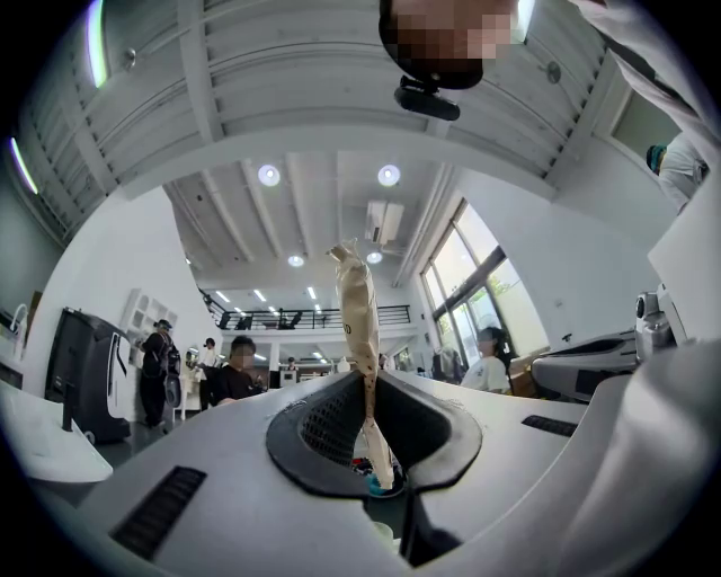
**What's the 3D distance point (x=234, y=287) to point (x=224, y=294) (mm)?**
728 millimeters

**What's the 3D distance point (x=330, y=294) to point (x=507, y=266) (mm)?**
5611 millimeters

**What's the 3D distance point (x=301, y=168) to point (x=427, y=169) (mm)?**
3510 millimeters

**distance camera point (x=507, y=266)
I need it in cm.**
269.9 centimeters

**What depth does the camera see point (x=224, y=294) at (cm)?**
597.9 centimeters

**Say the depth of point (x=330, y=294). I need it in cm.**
651.8 centimeters

